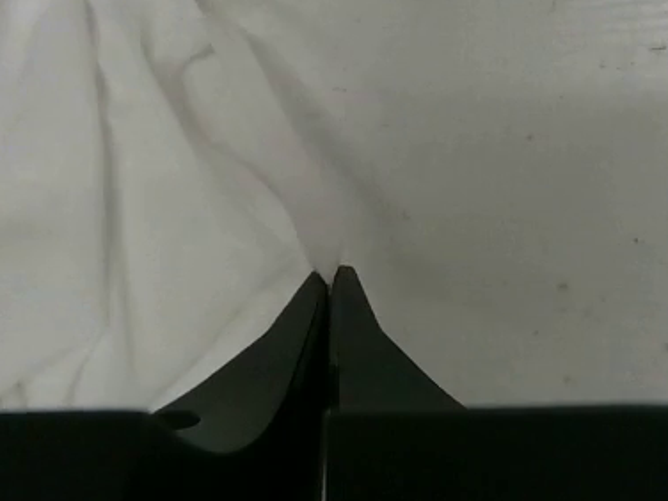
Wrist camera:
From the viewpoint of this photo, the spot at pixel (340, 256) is 19 cm away.
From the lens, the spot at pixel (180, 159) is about 21 cm away.
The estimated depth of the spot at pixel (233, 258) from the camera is 21 cm.
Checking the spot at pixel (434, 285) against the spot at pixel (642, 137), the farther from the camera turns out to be the spot at pixel (434, 285).
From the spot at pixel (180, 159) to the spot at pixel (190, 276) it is 4 cm.
